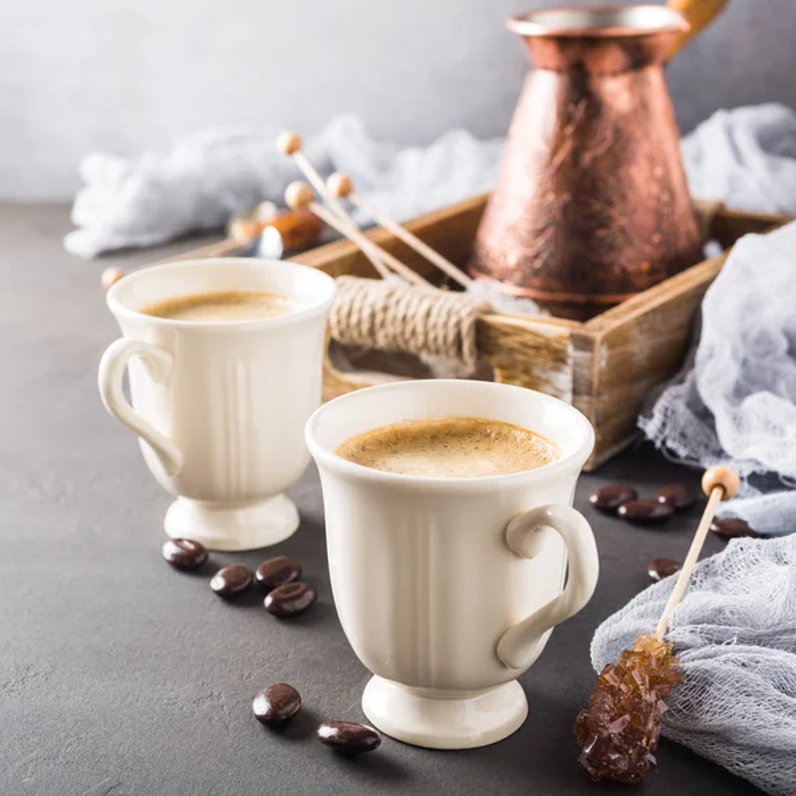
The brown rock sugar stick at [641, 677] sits 55.9 centimetres from the camera.
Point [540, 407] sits 58.5 centimetres from the camera.
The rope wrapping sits 77.4 centimetres from the camera.
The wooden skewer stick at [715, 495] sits 57.6 centimetres from the camera.
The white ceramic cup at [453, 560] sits 54.1 centimetres from the camera.
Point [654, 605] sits 61.0 centimetres from the camera.
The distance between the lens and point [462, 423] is 59.3 centimetres.
